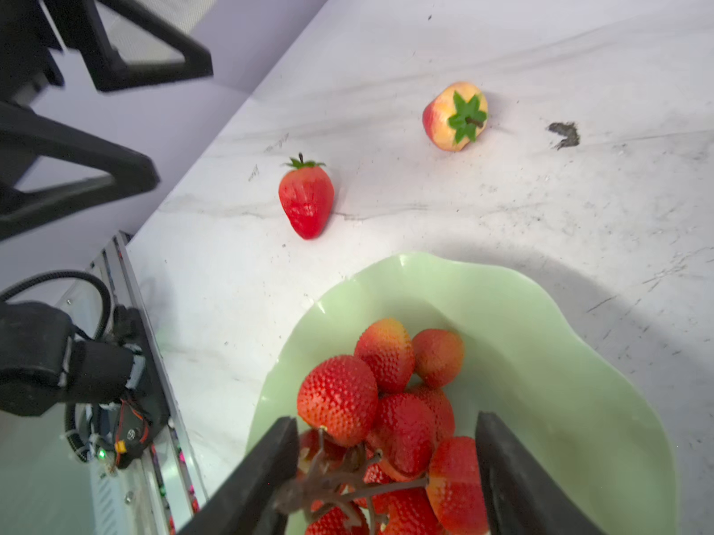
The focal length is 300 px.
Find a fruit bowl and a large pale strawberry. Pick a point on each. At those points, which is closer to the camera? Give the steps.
Fruit bowl: pixel (574, 411), depth: about 15.2 cm
Large pale strawberry: pixel (337, 398), depth: about 13.1 cm
Compare the depths: 13.1 < 15.2
Closer to the camera: large pale strawberry
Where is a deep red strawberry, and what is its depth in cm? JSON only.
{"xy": [402, 433], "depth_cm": 13.9}
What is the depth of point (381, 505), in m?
0.137
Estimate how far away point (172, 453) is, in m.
0.307
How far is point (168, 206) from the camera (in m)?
0.519
